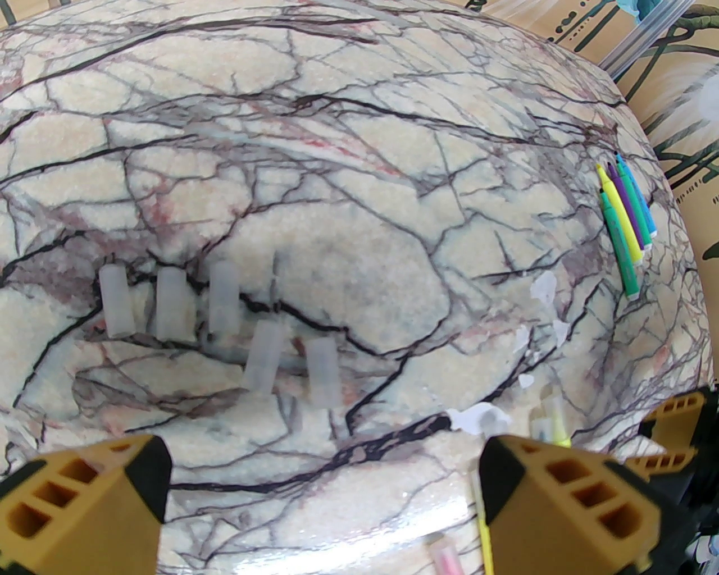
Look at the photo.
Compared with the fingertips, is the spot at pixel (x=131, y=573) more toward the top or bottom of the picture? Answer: Bottom
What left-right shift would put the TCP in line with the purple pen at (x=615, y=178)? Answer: Right: 35.8 cm
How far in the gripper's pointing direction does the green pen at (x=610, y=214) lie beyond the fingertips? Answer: ~21.9 cm
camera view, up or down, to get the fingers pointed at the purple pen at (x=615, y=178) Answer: Up
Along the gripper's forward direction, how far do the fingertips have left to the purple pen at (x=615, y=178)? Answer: ~26.5 cm
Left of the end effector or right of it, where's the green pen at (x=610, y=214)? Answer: Right
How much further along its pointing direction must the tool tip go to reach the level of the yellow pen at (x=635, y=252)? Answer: ~19.5 cm
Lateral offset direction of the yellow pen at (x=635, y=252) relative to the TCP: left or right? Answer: Right
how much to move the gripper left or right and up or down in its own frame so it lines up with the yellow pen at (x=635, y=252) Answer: Right: 34.6 cm; down: 2.8 cm
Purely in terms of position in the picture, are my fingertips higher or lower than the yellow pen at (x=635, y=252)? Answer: Lower
